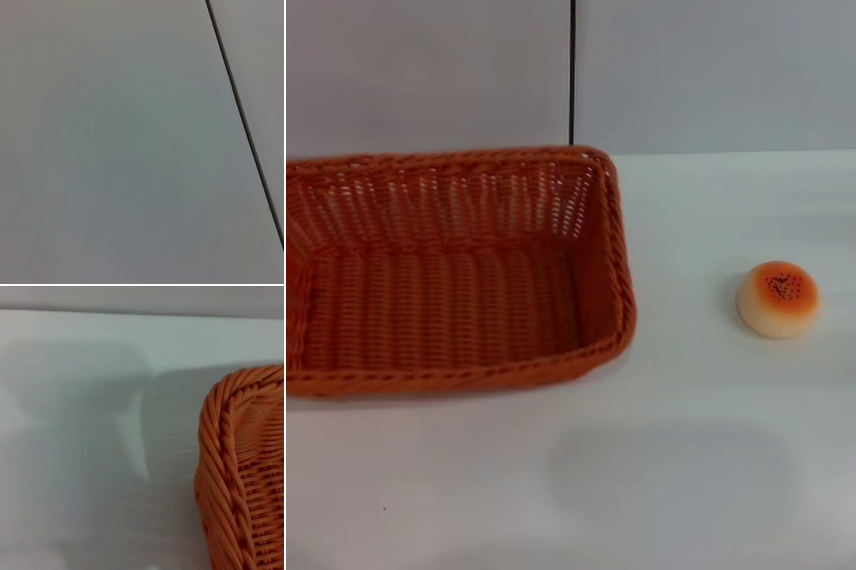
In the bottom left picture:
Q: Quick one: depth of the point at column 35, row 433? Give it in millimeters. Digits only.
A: 247
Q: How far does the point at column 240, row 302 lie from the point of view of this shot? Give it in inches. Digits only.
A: 11.5
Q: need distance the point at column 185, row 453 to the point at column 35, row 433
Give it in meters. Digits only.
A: 0.107
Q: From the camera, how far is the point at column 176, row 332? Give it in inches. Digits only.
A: 11.6
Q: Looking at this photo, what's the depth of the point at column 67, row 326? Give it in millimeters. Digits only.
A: 277
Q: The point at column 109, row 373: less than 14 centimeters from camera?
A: nope
